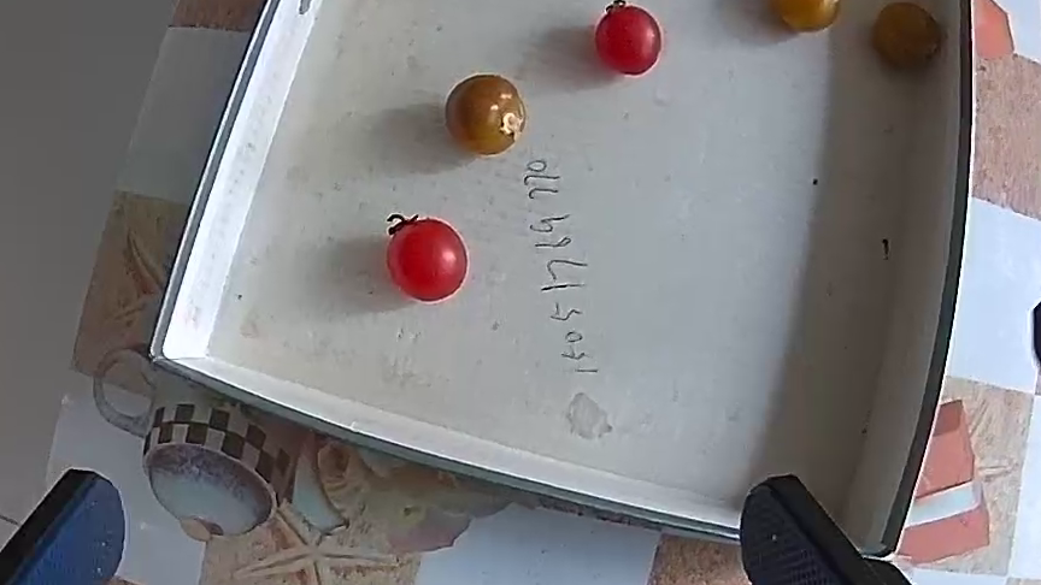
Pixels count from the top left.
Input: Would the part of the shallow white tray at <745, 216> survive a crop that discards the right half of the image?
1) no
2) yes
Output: 1
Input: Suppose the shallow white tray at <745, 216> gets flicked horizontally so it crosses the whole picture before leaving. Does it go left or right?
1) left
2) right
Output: 1
